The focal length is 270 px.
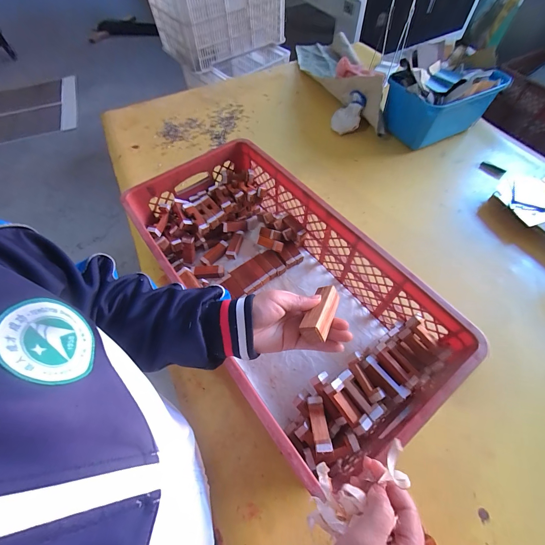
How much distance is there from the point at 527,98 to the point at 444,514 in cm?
147.3

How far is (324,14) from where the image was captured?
84.04 inches

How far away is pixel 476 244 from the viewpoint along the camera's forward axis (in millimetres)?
685

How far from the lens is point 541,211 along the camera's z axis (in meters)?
0.680

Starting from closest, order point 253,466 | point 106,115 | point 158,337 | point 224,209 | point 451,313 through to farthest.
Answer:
1. point 158,337
2. point 451,313
3. point 253,466
4. point 224,209
5. point 106,115

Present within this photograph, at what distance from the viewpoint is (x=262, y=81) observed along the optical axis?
3.745 ft

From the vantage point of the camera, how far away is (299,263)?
65.8cm

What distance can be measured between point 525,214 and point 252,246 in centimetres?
69.1

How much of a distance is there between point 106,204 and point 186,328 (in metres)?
1.886

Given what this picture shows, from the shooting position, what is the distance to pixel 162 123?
1.010m

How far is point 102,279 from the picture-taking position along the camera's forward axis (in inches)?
12.55

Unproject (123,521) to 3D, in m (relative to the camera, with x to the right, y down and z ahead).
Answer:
(-0.093, 0.155, 0.169)

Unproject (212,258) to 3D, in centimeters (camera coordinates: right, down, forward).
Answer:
(-14.7, -3.4, 66.1)

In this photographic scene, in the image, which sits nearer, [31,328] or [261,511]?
[31,328]

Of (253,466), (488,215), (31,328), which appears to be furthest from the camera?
(488,215)

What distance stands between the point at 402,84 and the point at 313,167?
1.137 ft

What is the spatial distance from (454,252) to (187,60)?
1.452 metres

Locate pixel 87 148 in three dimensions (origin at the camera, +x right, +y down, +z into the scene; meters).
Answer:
(-1.313, -0.879, 1.917)

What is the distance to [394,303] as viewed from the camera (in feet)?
1.682

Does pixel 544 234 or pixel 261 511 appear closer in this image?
pixel 261 511

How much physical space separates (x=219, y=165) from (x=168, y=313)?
46.8 cm

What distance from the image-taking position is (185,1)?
3.711ft

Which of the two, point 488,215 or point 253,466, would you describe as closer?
point 253,466
